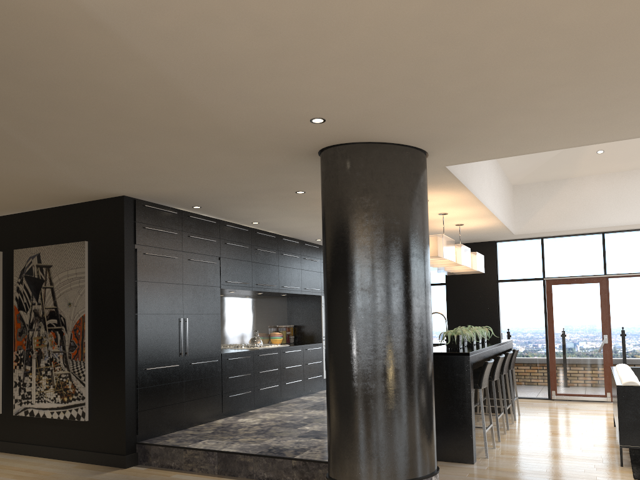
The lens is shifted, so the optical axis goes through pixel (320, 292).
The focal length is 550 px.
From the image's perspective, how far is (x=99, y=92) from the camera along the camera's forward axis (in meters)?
3.14

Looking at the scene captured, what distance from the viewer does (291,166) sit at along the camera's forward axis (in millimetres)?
4727

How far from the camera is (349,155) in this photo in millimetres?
4139

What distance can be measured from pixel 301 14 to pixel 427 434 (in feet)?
10.0

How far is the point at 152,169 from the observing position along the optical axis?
4.71 m

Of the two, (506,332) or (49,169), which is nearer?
(49,169)

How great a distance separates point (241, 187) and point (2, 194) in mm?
2377

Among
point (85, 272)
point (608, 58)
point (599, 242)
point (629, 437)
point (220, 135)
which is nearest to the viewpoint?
point (608, 58)

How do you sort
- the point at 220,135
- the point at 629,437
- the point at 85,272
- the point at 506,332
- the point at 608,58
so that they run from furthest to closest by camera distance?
the point at 506,332 → the point at 85,272 → the point at 629,437 → the point at 220,135 → the point at 608,58

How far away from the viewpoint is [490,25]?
252 cm

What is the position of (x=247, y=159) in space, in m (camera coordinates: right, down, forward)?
(-0.59, -1.08, 4.49)

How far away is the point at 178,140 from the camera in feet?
13.1

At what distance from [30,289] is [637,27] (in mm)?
6029

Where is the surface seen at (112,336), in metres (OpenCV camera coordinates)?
(-2.10, 0.44, 5.61)

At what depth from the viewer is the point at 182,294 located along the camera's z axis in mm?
6298

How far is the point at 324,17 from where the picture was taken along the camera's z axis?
2414 millimetres

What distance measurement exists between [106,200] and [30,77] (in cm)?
287

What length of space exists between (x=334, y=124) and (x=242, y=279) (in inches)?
155

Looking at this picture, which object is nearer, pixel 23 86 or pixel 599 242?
pixel 23 86

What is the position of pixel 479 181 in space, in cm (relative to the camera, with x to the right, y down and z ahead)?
(181, -127, 629)

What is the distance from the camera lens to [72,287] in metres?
5.85

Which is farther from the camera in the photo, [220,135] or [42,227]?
[42,227]

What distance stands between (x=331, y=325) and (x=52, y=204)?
3.66 meters
